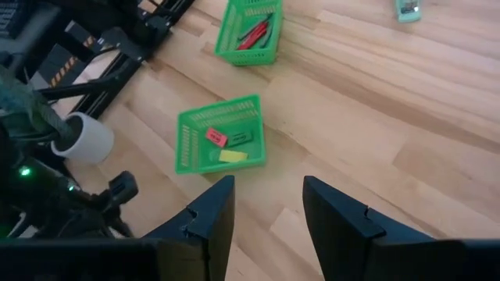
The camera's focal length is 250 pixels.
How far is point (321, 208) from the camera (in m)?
0.085
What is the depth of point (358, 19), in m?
0.456
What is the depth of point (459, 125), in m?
0.342
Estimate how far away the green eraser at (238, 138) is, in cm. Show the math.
Real span ≈ 4.6 cm
Edge pixels: (227, 141), (252, 135)
Span in pixels = √((252 - 227)² + (141 - 135)²) = 26 px
Depth = focal length · real span / span in pixels = 250 · 4.6 / 26 = 44.2 cm
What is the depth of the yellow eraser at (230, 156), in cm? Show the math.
Real span ≈ 4.9 cm
Edge pixels: (219, 156), (247, 156)
Span in pixels = 247 - 219 = 28 px
Depth = focal length · real span / span in pixels = 250 · 4.9 / 28 = 43.8 cm
